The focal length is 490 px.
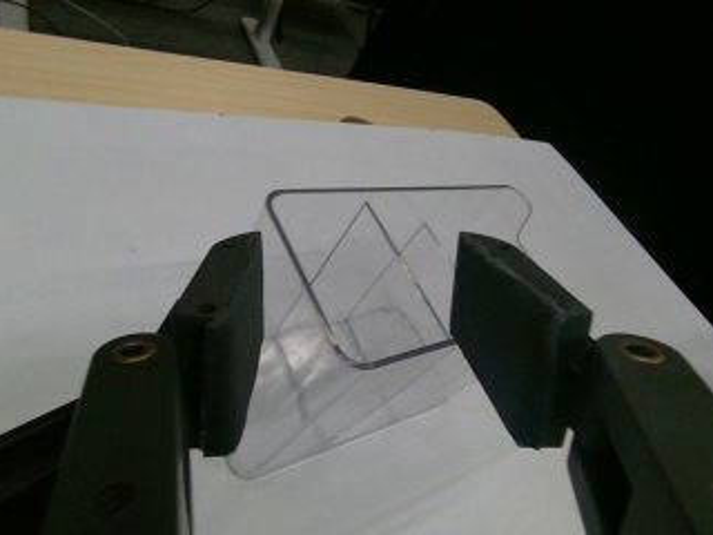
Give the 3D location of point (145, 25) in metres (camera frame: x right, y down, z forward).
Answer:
(-0.666, -0.765, 1.484)

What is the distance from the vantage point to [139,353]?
7.1 centimetres

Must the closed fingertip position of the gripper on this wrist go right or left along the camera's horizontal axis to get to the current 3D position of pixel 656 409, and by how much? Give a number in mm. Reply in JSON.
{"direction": "right", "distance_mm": 35}

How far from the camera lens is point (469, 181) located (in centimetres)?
41.6

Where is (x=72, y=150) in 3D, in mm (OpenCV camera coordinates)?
(-152, -63, 250)

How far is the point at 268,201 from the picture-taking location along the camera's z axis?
14.5 cm

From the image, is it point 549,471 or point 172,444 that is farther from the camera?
point 549,471

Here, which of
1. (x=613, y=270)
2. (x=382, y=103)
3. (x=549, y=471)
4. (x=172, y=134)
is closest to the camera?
(x=549, y=471)

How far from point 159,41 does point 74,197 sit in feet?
4.863

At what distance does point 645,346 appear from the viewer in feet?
0.248

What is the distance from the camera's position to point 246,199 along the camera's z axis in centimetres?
28.4

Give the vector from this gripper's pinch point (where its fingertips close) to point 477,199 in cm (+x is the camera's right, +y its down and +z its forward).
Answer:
(4.8, -3.1, 9.6)

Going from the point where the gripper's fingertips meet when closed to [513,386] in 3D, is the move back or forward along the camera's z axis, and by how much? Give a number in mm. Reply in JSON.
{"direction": "back", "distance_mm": 24}

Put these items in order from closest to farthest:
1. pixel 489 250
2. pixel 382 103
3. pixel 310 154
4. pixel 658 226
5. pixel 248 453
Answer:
pixel 489 250 → pixel 248 453 → pixel 310 154 → pixel 382 103 → pixel 658 226

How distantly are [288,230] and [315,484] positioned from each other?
0.109 meters

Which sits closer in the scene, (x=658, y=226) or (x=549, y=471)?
(x=549, y=471)

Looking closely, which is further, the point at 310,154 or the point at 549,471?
the point at 310,154

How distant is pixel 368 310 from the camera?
0.243 m

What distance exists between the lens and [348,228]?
17.8 centimetres

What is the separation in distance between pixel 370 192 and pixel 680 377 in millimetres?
116

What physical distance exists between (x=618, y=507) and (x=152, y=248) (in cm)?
22.3

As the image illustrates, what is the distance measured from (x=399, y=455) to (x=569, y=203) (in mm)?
348

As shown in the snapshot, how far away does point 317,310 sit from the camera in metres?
0.125

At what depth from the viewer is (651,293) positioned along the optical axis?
0.446 m

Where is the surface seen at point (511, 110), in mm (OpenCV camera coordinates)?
(375, -382, 1197)

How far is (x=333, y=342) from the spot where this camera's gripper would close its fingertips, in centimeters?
2.2

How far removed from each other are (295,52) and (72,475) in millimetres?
1918
